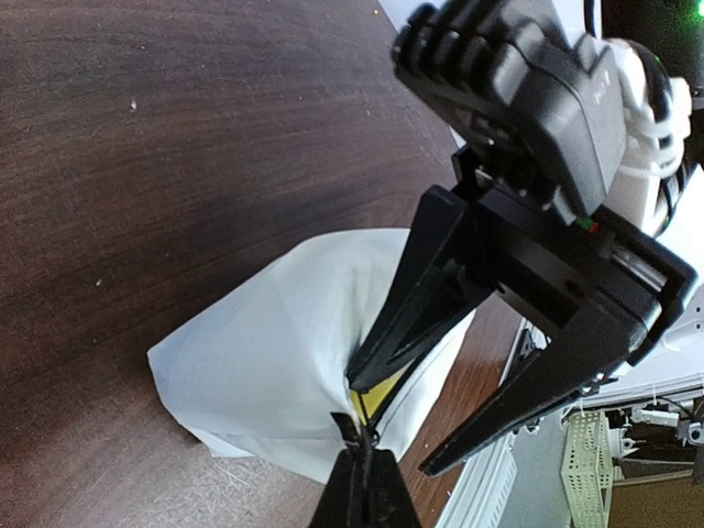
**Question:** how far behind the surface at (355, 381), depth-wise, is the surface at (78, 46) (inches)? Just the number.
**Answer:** 0.9

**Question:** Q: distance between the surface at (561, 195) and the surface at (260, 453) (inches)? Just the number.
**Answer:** 5.0

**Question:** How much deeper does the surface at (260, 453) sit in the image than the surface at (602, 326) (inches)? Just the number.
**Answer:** 1.5

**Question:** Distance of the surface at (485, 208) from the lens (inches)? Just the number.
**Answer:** 4.7

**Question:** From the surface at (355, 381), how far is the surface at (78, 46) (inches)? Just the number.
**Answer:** 10.0

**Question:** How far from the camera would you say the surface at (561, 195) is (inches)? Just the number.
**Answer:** 2.6

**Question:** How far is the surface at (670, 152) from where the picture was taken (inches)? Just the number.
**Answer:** 2.5

